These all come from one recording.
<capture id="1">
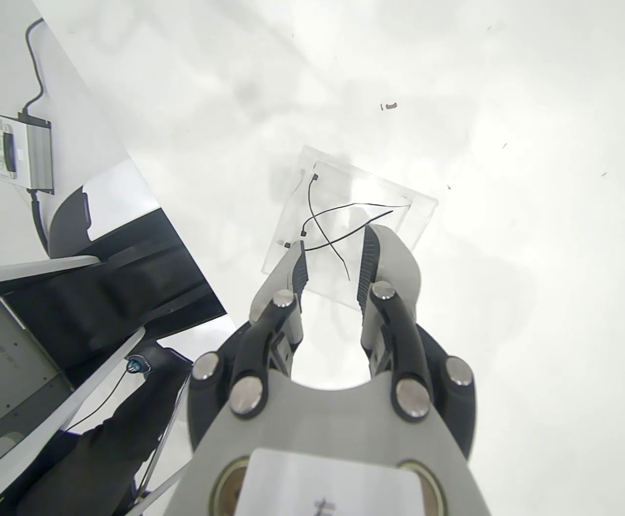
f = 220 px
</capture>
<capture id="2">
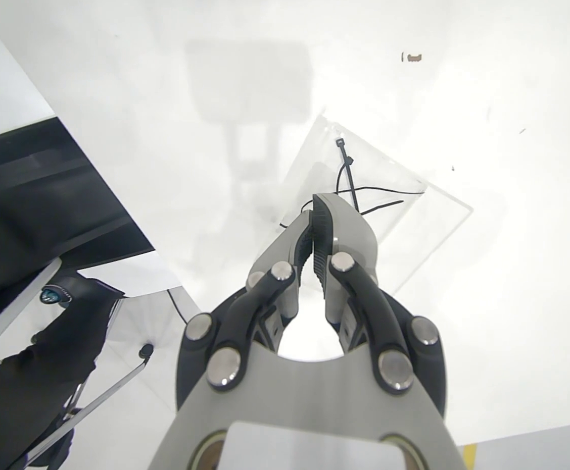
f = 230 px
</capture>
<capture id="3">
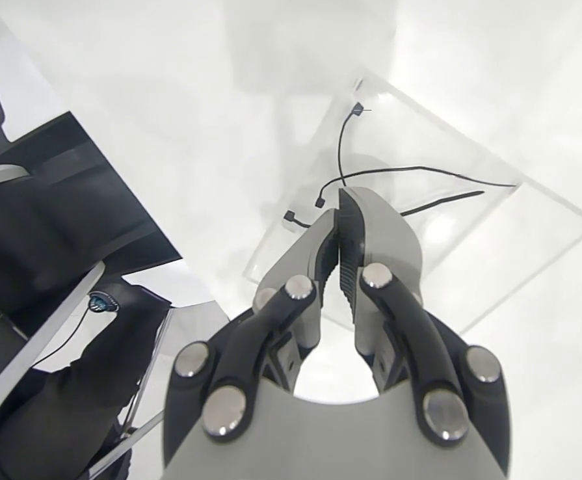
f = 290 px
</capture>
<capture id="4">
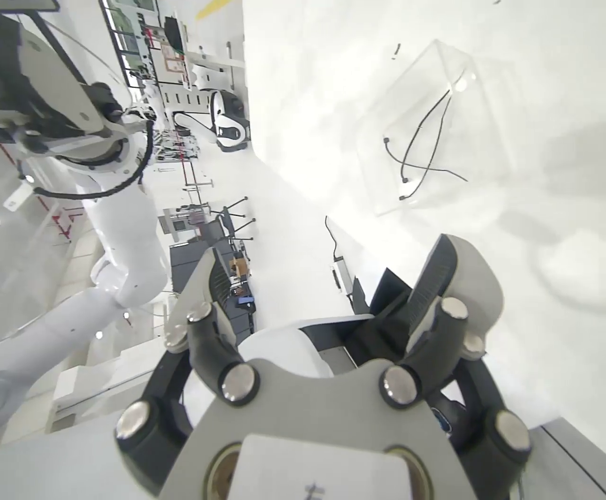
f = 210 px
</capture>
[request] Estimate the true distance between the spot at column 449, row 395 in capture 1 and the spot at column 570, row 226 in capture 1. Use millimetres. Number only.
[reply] 199
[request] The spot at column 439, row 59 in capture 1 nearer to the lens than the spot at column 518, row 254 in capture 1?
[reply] Yes.
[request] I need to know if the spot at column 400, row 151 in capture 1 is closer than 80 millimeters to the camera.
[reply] No.
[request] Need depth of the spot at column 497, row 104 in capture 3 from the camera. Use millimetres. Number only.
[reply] 101
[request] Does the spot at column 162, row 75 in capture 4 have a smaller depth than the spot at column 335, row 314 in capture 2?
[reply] No.
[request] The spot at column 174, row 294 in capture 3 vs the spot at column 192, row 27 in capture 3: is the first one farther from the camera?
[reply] Yes.
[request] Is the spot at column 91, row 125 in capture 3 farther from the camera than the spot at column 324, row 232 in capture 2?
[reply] Yes.
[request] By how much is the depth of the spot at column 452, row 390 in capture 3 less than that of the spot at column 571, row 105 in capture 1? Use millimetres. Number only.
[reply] 93
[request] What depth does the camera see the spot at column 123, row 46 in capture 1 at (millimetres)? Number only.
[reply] 167
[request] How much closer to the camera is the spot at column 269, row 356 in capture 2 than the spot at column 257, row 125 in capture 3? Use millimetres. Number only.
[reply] 69
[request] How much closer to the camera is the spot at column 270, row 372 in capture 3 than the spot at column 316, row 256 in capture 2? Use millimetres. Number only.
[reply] 39
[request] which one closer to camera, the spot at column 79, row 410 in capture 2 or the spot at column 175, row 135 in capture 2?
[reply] spot at column 175, row 135 in capture 2
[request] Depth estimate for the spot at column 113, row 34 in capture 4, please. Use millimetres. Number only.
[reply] 4174
